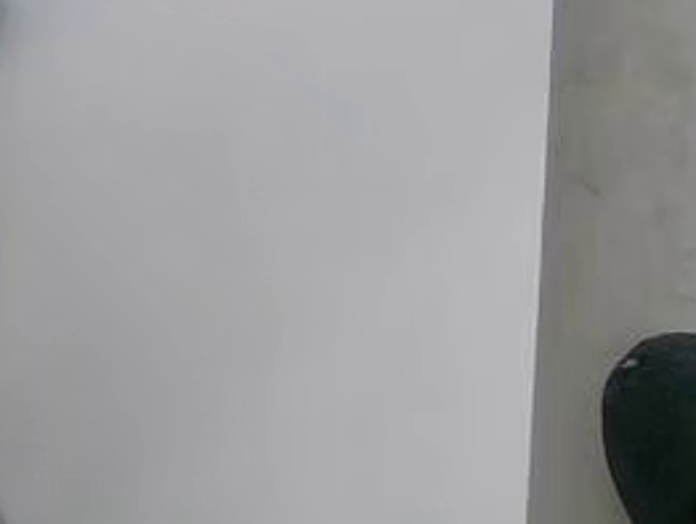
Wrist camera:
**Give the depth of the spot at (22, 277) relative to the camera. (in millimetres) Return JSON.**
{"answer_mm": 810}

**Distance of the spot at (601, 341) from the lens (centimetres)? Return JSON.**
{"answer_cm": 11.0}

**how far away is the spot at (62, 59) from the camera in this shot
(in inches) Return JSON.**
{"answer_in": 34.0}

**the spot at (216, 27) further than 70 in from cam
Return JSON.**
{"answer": false}

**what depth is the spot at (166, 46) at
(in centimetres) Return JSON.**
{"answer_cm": 83.7}

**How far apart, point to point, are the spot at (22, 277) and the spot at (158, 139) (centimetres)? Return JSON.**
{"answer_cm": 14.9}

